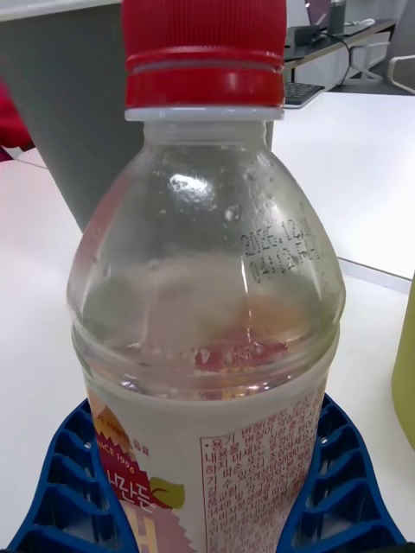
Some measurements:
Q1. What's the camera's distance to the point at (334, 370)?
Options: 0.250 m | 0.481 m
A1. 0.250 m

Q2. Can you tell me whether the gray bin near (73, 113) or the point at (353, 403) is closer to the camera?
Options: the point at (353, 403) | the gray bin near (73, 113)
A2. the gray bin near (73, 113)

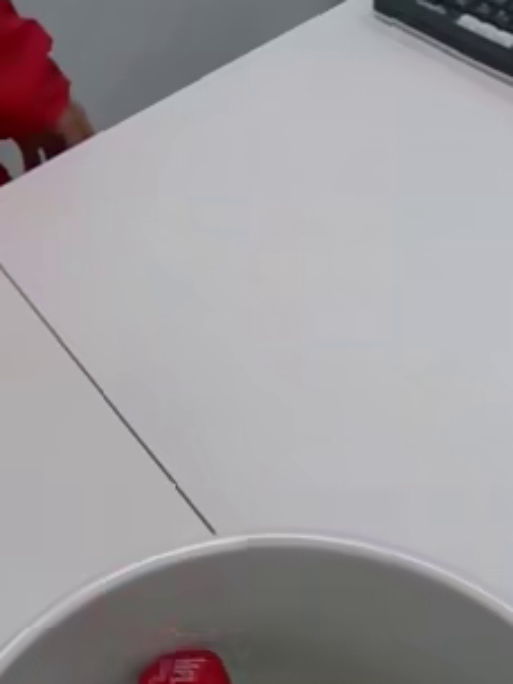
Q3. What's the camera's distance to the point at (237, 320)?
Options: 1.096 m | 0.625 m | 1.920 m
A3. 0.625 m

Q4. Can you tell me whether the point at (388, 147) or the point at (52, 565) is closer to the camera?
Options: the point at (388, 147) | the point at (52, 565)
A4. the point at (52, 565)

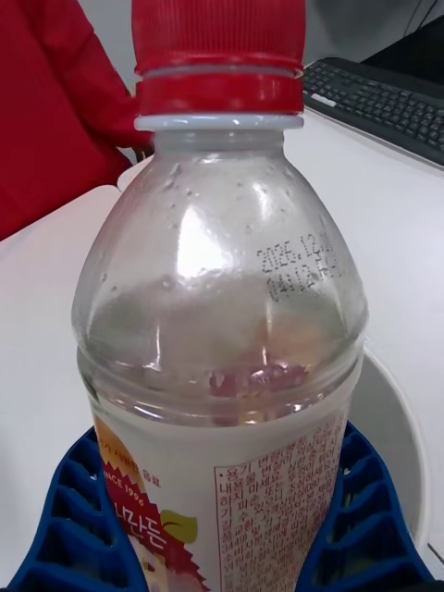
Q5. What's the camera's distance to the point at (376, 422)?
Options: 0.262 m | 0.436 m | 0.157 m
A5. 0.262 m

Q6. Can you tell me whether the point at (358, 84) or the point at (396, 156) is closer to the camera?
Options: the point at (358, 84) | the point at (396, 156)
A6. the point at (396, 156)

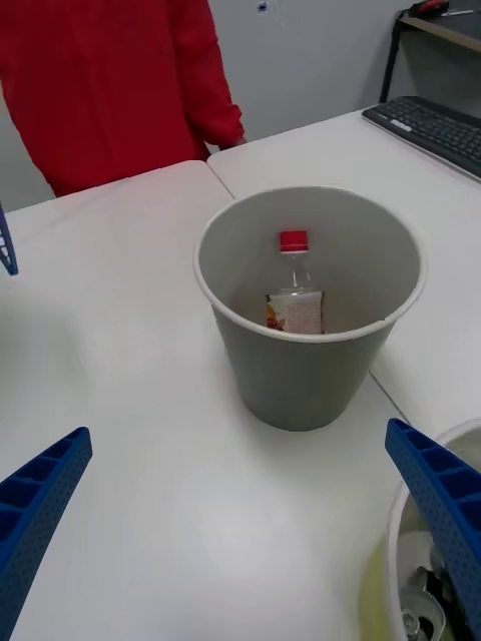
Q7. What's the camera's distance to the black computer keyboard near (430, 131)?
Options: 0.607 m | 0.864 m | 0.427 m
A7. 0.864 m

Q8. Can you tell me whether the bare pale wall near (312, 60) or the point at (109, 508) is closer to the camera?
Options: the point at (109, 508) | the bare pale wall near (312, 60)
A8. the point at (109, 508)

